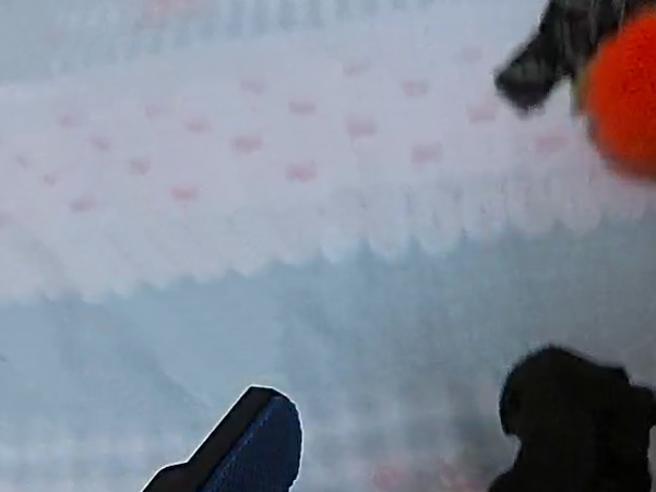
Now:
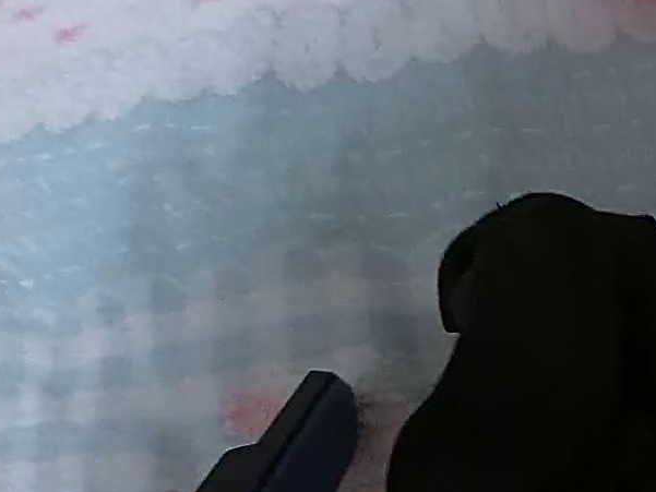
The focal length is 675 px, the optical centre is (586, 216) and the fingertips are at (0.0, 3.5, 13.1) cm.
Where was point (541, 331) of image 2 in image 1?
[560, 439]
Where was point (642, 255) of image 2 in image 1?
[611, 391]
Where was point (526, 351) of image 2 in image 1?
[552, 450]
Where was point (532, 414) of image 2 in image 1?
[556, 481]
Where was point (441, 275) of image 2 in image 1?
[502, 403]
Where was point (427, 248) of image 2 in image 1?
[484, 378]
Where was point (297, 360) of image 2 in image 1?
[414, 449]
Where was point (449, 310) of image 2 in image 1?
[508, 423]
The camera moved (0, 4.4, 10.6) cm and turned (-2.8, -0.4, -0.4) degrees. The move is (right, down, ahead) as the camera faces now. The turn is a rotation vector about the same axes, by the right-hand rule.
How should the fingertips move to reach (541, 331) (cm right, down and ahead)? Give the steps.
Same point in image 1: (560, 439)
Lens distortion: too large to triangulate
Depth ≈ 11.8 cm
Right of the camera = (x - centre x) × depth / focal length = (541 - 586) × 11.8 / 675 = -0.8 cm
Down from the camera = (y - centre y) × depth / focal length = (331 - 216) × 11.8 / 675 = 2.0 cm
Offset = (right, down, depth) - fingertips = (-0.8, 2.0, 11.8) - (0.0, 3.5, 13.1) = (-0.8, -1.5, -1.3) cm
Would the fingertips close on that exact spot? maybe
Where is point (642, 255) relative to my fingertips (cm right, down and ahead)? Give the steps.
Same point in image 1: (611, 391)
Lens distortion: too large to triangulate
Depth ≈ 13.2 cm
Right of the camera = (x - centre x) × depth / focal length = (642 - 586) × 13.2 / 675 = 1.1 cm
Down from the camera = (y - centre y) × depth / focal length = (255 - 216) × 13.2 / 675 = 0.8 cm
Offset = (right, down, depth) - fingertips = (1.1, 0.8, 13.2) - (0.0, 3.5, 13.1) = (1.1, -2.7, 0.1) cm
Would the fingertips close on that exact spot? no
